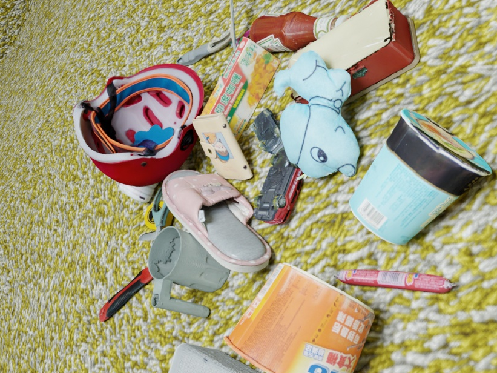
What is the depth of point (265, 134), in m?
0.851
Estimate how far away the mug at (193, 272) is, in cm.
85.5
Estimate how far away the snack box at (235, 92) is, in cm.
93.0
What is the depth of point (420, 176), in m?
0.549
